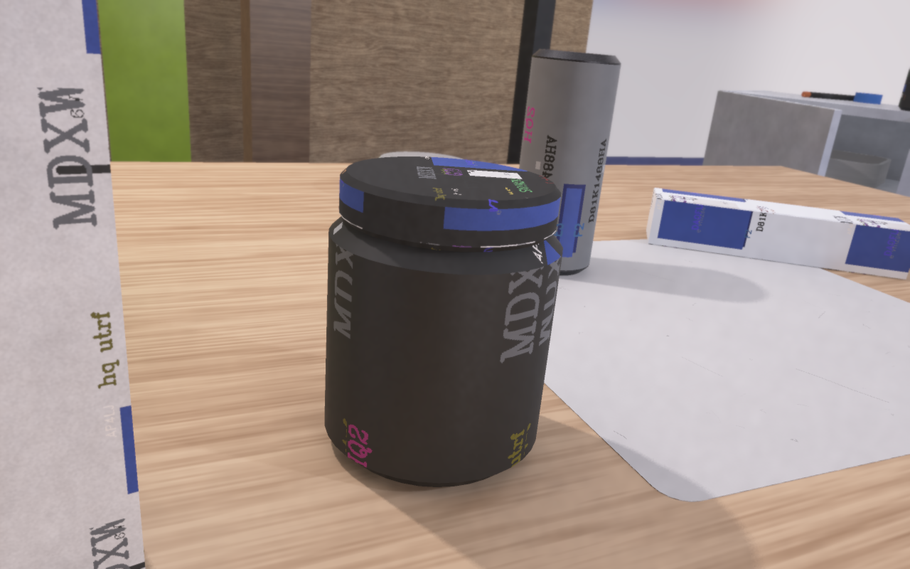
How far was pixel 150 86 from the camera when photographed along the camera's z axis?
5.458ft

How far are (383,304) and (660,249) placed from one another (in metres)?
0.364

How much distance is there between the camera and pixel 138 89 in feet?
5.432

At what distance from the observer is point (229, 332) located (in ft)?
1.035

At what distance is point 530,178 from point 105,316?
0.135m

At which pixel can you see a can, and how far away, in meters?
(571, 139), 0.400 meters

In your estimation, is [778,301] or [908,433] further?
[778,301]

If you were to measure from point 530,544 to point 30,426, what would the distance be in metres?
0.132

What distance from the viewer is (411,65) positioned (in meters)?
3.905

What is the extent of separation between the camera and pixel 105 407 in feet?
0.489

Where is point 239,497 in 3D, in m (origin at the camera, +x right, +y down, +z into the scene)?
(-0.065, 0.065, 0.207)

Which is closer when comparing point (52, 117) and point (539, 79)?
point (52, 117)

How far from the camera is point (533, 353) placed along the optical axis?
213 millimetres

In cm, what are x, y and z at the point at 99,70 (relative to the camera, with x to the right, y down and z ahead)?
(-6.6, -4.0, 12.8)

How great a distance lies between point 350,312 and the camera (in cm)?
20.5

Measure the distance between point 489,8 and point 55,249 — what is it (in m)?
4.492

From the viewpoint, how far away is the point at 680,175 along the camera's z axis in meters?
0.848

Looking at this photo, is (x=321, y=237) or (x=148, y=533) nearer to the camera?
(x=148, y=533)

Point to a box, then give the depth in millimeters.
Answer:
(780, 232), 499 millimeters
